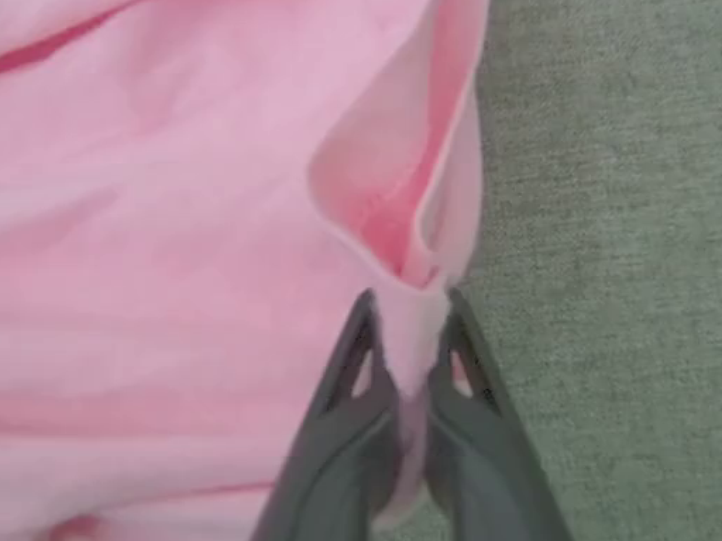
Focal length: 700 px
depth at the spot at pixel 718,106: 13 centimeters
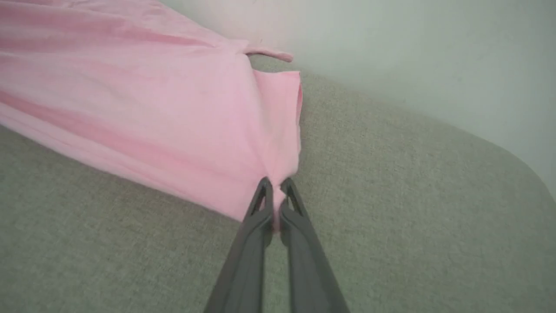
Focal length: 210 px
depth at the spot at pixel 163,147: 16 centimeters
